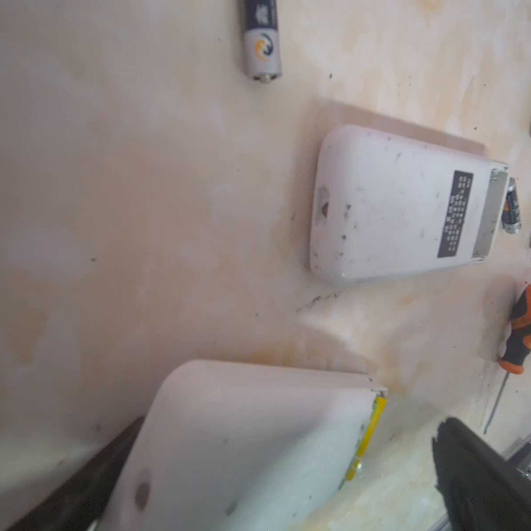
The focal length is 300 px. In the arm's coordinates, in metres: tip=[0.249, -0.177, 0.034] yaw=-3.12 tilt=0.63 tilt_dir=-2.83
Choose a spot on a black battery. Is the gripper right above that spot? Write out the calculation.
Black battery: pixel (262, 41)
Going straight down, the gripper lands at: (288, 433)
Offset right in the picture ≈ 0.003 m
Offset up in the picture ≈ 0.106 m
Picture right, in the arm's axes = (cos(yaw), sin(yaw)) = (cos(-3.12), sin(-3.12)) = (-1.000, -0.022)
Picture up, in the arm's axes = (-sin(yaw), cos(yaw)) = (0.022, -1.000)
Move = offset right · picture right + offset up · picture up = 0.003 · (-1.000, -0.022) + 0.106 · (0.022, -1.000) = (-0.001, -0.106) m
New position = tip + move = (0.249, -0.177) + (-0.001, -0.106) = (0.248, -0.283) m
Distance to move = √((-0.001)² + (-0.106)²) = 0.106 m
Lined up (within 0.02 m)? 0.106 ≥ 0.02, so no
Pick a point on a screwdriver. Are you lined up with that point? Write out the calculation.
Screwdriver: pixel (527, 326)
Going straight down, the gripper lands at: (288, 433)
Offset right in the picture ≈ 0.259 m
Offset up in the picture ≈ -0.048 m (measured in the arm's xy plane; from this camera angle, the point appears above the landing spot)
Picture right, in the arm's axes = (cos(yaw), sin(yaw)) = (cos(-3.12), sin(-3.12)) = (-1.000, -0.022)
Picture up, in the arm's axes = (-sin(yaw), cos(yaw)) = (0.022, -1.000)
Move = offset right · picture right + offset up · picture up = 0.259 · (-1.000, -0.022) + (-0.048) · (0.022, -1.000) = (-0.260, 0.042) m
New position = tip + move = (0.249, -0.177) + (-0.260, 0.042) = (-0.011, -0.135) m
Distance to move = √((-0.260)² + 0.042²) = 0.263 m
Lined up (within 0.02 m)? 0.263 ≥ 0.02, so no
